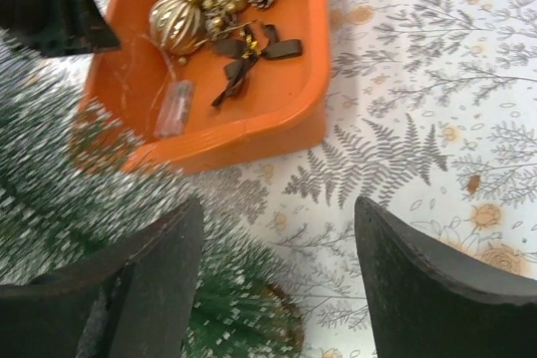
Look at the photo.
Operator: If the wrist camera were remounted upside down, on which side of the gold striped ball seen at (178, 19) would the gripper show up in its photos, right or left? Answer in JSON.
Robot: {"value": "left"}
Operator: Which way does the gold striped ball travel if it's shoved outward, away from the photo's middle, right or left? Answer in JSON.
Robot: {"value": "left"}
